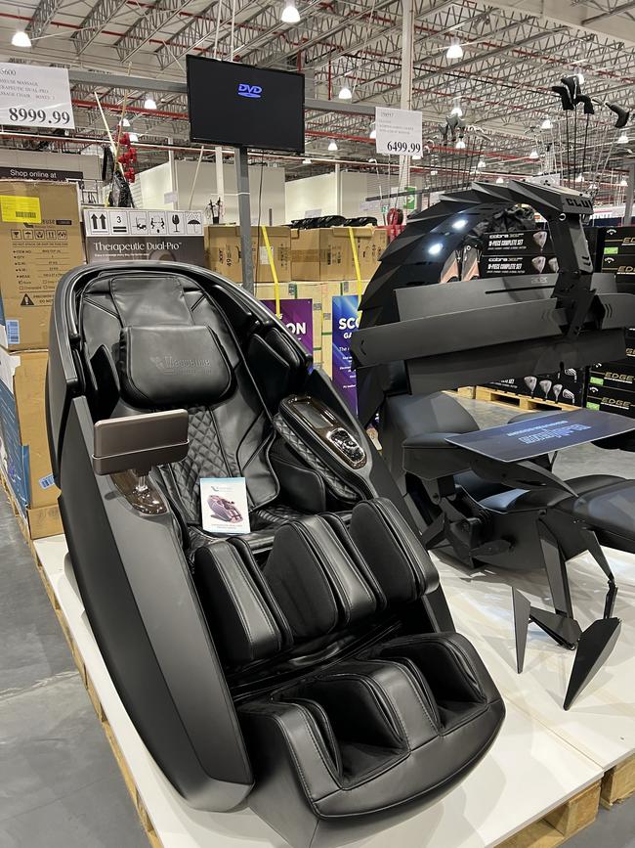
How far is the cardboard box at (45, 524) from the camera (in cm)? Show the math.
Endpoints: (27, 525), (61, 518)
Actual size ≈ 17.5 cm
Size in the image = sqrt((61 - 27)^2 + (525 - 518)^2) = 35 px
Focal length ≈ 620 px
Depth = focal length * actual size / size in the image = 620 * 17.5 / 35 = 310.0 cm
